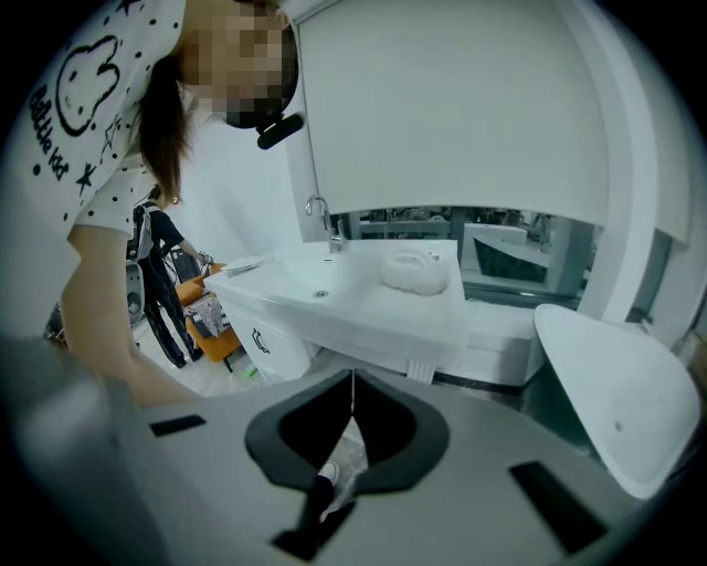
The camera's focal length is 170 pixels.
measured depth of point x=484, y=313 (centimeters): 75.2
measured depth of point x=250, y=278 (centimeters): 69.7
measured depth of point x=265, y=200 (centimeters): 89.8
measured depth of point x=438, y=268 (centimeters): 35.4
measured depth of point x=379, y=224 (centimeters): 143.8
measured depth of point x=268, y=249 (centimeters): 107.0
